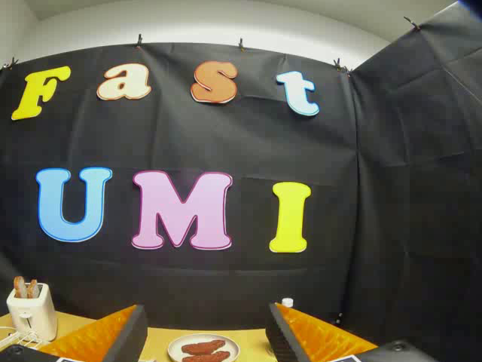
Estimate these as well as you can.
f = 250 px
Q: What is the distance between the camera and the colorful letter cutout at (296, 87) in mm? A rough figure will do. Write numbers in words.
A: nine hundred twelve millimetres
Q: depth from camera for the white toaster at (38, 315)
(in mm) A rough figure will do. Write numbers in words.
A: four hundred eighty-one millimetres
